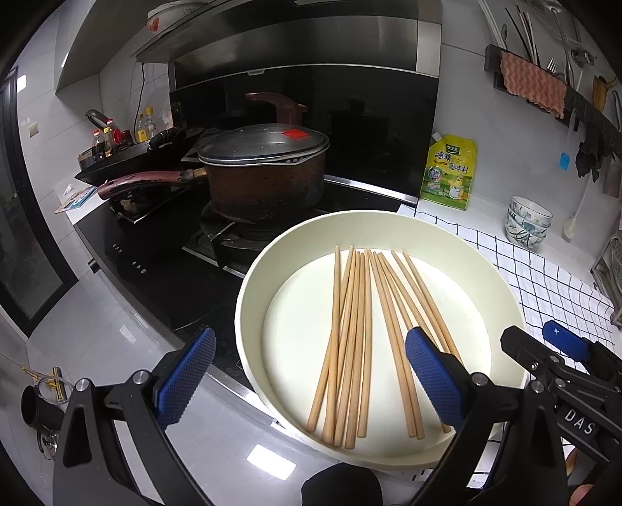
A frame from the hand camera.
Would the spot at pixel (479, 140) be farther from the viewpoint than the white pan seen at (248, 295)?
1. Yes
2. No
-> 1
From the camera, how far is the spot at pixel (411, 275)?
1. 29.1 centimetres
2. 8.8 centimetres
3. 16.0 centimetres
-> 1
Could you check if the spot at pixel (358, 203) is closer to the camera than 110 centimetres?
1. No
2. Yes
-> 2
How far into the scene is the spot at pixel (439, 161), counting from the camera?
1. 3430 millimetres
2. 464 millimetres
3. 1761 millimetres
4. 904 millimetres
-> 2
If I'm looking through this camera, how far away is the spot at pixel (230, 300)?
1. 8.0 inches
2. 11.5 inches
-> 2
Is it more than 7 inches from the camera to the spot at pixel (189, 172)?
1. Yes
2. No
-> 1
